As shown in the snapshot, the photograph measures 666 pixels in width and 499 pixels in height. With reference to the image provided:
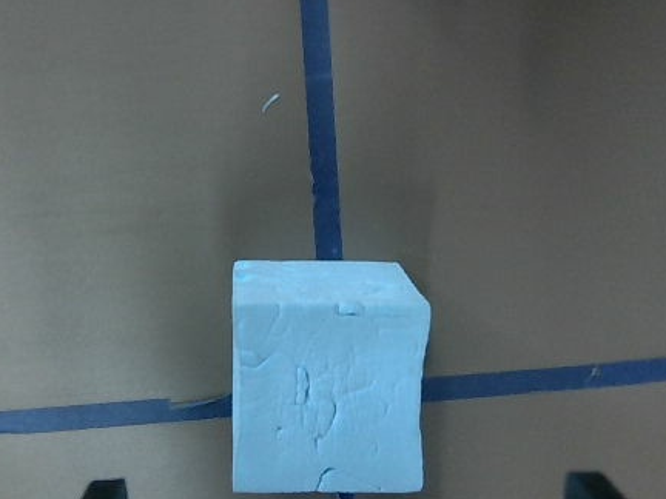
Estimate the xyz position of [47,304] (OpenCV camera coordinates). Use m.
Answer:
(-0.107, 0.021, 0.262)

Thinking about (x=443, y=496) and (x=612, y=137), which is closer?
(x=612, y=137)

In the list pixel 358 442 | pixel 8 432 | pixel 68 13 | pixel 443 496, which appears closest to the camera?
pixel 358 442

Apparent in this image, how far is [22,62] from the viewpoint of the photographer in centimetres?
24.5

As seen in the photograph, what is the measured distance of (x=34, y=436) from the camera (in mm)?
271

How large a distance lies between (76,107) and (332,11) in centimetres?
9.7

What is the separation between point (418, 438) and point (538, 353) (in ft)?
0.286

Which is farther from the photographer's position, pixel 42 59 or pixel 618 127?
pixel 618 127

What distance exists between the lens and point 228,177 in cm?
26.0

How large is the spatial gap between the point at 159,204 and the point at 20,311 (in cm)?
6.7

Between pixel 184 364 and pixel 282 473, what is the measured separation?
75 mm

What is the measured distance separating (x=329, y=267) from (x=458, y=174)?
0.195 ft

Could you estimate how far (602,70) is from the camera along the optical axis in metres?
0.266

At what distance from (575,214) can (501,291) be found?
0.131ft

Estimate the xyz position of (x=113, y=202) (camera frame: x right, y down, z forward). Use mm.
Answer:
(-81, -17, 258)

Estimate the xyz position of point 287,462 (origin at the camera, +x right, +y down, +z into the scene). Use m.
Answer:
(-0.014, 0.064, 0.215)

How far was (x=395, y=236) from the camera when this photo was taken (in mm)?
271

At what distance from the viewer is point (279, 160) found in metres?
0.261

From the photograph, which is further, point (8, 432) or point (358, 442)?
point (8, 432)

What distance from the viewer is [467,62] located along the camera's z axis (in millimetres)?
261

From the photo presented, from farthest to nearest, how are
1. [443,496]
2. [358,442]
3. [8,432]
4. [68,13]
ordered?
[443,496]
[8,432]
[68,13]
[358,442]

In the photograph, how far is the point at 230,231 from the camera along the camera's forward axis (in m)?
0.264

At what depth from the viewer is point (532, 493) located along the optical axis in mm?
297
